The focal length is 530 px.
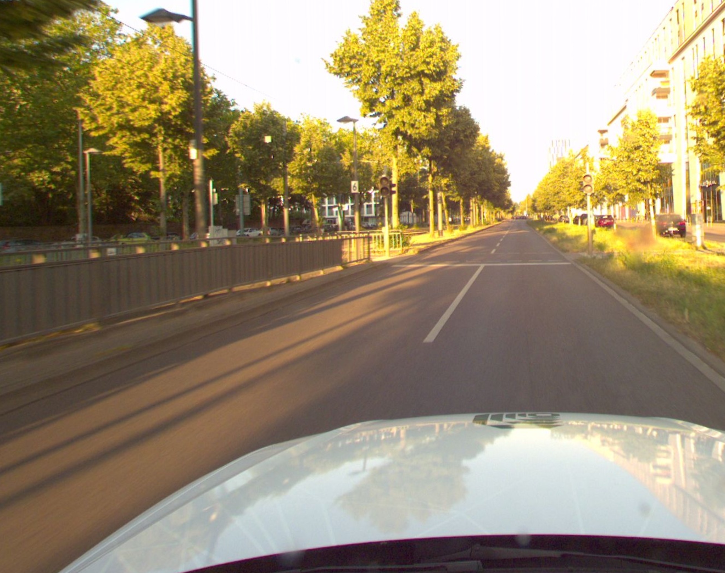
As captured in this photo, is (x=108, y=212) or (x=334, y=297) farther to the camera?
(x=108, y=212)

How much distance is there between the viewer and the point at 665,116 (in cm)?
5540

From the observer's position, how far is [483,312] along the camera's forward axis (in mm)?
8361

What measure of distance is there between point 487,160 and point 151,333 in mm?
49951

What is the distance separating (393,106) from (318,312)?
14.9 metres

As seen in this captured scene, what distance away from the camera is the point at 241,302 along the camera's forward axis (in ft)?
33.2

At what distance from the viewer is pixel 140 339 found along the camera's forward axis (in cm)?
727

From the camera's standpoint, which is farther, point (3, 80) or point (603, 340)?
point (3, 80)

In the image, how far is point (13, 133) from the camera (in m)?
40.2

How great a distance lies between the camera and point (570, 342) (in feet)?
19.9

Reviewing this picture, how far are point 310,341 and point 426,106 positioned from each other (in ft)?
57.6

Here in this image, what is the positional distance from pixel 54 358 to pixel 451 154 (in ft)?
95.2

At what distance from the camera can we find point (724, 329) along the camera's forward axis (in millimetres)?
5383

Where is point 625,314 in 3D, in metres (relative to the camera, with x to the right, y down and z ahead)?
(3.88, 0.48, 7.34)

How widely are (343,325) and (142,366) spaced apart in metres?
2.46

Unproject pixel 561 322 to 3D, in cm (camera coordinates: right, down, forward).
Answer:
(279, 54, 724)

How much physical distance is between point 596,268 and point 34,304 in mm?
11429

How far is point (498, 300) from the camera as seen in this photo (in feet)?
31.3

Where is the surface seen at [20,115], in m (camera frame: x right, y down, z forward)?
(-21.27, -11.30, 40.69)

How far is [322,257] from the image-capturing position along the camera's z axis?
14.1m

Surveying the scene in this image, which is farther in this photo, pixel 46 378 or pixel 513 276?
pixel 513 276

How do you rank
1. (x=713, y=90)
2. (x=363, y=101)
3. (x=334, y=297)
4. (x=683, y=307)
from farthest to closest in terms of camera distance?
1. (x=363, y=101)
2. (x=713, y=90)
3. (x=334, y=297)
4. (x=683, y=307)

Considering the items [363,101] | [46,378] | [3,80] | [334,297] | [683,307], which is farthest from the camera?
[363,101]
